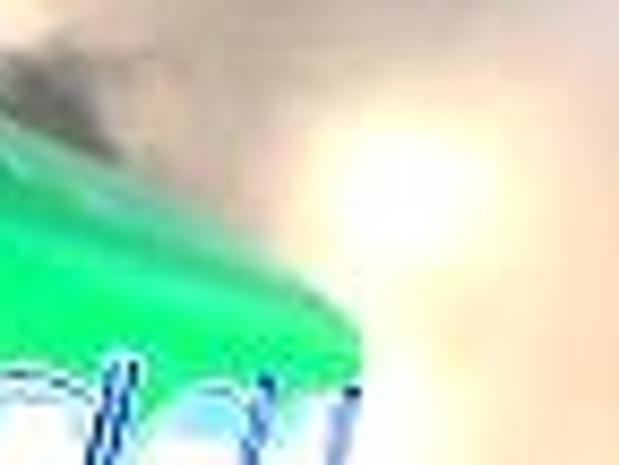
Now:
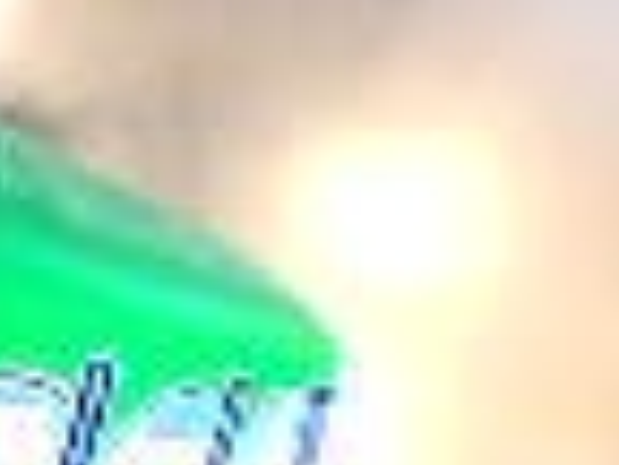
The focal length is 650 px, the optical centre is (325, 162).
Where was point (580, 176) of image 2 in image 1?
[614, 109]
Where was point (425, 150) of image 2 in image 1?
[412, 74]
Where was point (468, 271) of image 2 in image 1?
[476, 231]
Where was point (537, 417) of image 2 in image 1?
[571, 414]
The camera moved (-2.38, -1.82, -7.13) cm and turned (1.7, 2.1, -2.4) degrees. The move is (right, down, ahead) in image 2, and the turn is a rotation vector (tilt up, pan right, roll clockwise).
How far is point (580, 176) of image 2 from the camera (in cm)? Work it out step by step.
Same point in image 1: (614, 109)
Lens distortion: too large to triangulate
Depth by eye ≈ 35.5 cm
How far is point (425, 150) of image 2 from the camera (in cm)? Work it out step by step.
Same point in image 1: (412, 74)
Lens distortion: small
With the camera's turn undone = (412, 74) rotated by (-1.7, -2.1, 2.4) degrees = (391, 97)
Shift in y = 97 − 150 = -53 px
Pixels from centre = 97 − 162 = -65 px
Depth = (focal length × move down − pixels from centre × move ahead) ÷ shift = (650 × (-1.82) − (-65) × (-7.13)) ÷ (-53) = (-1183 − 463.45) ÷ (-53) = -1646.45 ÷ (-53) = 31.1 cm
